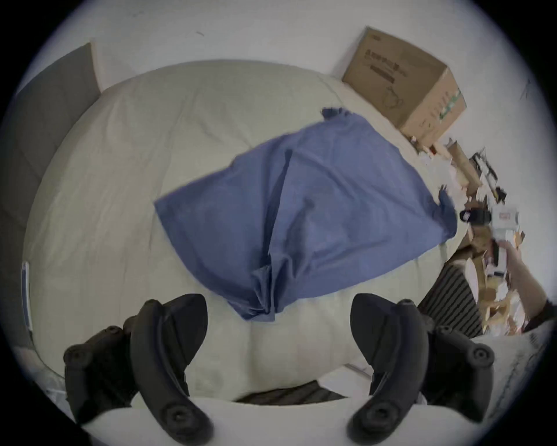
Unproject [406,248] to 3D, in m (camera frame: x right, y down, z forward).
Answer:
(0.266, 0.051, 0.276)

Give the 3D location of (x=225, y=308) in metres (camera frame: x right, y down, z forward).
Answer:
(-0.059, 0.094, 0.163)

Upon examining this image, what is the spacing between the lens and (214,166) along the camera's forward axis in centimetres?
23.2

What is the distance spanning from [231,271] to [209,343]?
9.0cm

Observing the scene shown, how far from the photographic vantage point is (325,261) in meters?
0.218

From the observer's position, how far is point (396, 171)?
384mm

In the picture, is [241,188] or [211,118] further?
[211,118]

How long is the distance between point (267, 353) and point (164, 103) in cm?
54.8

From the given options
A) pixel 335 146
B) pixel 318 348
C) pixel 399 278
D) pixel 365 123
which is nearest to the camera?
pixel 318 348

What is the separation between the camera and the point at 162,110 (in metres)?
0.264

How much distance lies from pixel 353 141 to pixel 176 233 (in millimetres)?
431

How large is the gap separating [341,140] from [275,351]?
42.8 cm

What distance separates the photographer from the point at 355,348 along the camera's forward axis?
0.587 feet

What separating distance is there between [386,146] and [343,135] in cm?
20.8

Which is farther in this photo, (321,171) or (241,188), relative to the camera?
(321,171)

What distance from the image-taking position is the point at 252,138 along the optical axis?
0.277 m

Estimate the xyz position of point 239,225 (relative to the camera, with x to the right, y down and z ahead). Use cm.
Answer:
(-4.9, 0.2, 20.4)

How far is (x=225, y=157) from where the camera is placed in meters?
0.244

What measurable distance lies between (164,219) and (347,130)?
466 millimetres

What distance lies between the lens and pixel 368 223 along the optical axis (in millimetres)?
267

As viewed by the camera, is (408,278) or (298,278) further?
(408,278)

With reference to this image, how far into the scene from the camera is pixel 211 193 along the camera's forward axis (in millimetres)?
212

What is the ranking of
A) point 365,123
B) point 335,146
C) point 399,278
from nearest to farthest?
point 399,278
point 335,146
point 365,123
